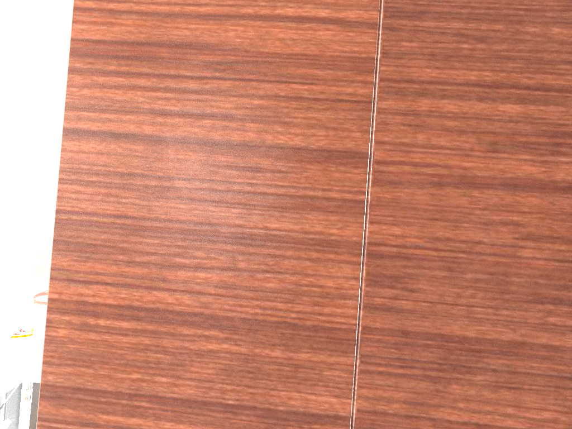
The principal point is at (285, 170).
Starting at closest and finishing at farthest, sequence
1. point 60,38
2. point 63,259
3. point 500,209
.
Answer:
1. point 500,209
2. point 63,259
3. point 60,38

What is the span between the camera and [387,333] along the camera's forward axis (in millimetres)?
748

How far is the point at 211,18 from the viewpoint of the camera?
2.59ft

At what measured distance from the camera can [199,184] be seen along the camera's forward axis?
781 millimetres

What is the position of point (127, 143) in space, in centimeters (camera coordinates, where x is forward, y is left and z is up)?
(79, 25, 4)

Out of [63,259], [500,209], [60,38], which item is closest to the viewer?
[500,209]

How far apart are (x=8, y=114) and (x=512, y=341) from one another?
5.45m

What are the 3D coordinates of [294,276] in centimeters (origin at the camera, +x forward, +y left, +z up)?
(76, -1, -16)

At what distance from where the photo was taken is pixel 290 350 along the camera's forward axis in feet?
2.49

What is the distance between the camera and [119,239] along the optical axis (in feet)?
2.59

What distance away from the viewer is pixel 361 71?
2.51 feet

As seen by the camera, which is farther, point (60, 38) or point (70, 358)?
point (60, 38)

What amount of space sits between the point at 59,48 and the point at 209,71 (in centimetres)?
415

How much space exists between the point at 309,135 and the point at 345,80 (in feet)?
0.34

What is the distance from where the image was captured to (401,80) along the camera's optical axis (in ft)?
2.49

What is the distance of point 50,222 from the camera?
4.97 metres

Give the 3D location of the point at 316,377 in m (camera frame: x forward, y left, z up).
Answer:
(0.76, -0.05, -0.32)

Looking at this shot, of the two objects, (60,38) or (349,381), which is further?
(60,38)

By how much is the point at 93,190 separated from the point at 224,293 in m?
0.27

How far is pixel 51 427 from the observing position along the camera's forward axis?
79 centimetres

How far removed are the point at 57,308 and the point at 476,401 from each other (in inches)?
26.2

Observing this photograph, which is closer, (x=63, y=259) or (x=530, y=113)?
(x=530, y=113)

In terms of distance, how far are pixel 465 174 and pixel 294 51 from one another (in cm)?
32
